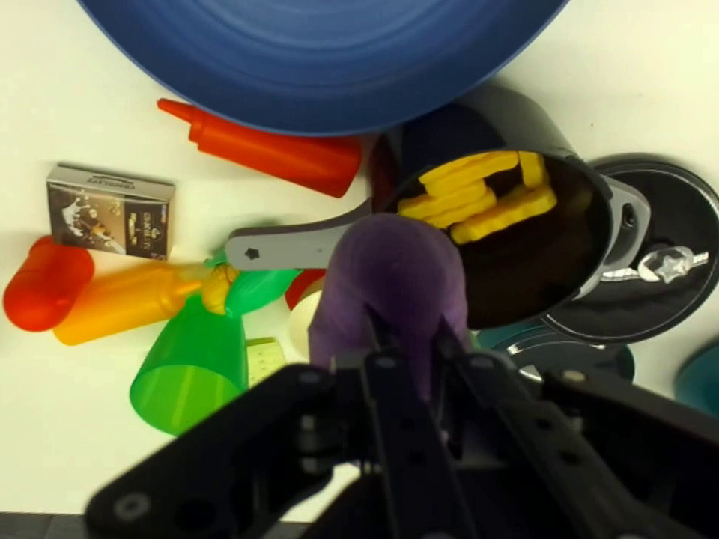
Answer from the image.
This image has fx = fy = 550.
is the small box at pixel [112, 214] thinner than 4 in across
Yes

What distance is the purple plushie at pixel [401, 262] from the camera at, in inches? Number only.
6.4

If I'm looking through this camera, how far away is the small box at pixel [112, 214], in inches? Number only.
13.3

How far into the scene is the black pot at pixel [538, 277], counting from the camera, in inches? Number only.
12.4

